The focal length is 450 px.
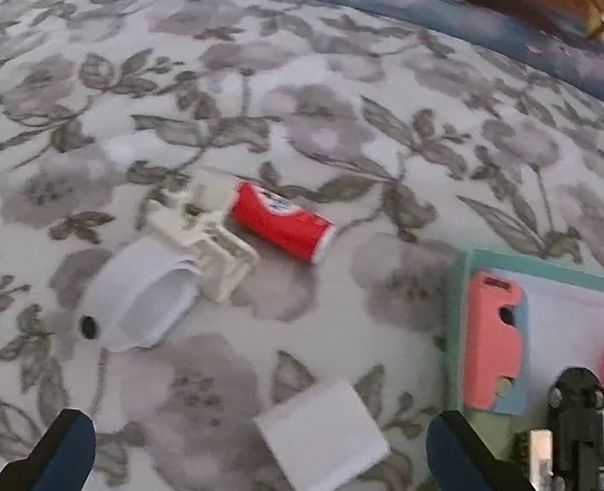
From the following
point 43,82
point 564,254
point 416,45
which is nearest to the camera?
point 564,254

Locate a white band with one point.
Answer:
(144, 301)

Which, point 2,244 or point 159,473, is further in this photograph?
point 2,244

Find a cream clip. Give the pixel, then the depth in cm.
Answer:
(202, 236), 18.8 cm

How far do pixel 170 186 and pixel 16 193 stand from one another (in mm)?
97

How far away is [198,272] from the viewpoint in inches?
7.97

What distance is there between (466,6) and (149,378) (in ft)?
1.278

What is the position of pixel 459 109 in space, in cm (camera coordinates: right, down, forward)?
(12.0, -10.4, 31.4)

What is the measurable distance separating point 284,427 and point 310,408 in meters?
0.013

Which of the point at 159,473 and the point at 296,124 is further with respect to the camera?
the point at 296,124

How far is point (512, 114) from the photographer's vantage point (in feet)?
1.056

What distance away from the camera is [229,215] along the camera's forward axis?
23.8 centimetres

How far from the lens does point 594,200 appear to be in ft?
0.967

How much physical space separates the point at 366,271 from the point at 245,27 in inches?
9.05

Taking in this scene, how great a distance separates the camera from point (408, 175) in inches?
10.70

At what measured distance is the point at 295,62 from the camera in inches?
12.34

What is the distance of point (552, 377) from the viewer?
0.707 feet

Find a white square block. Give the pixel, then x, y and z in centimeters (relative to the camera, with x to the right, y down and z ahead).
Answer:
[322, 441], at (0.9, 7.7, 16.4)

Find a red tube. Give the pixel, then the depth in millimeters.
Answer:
(279, 225), 220 millimeters

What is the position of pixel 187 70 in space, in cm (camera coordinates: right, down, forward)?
(-7.9, -12.8, 29.8)

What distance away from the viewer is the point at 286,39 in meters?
0.330
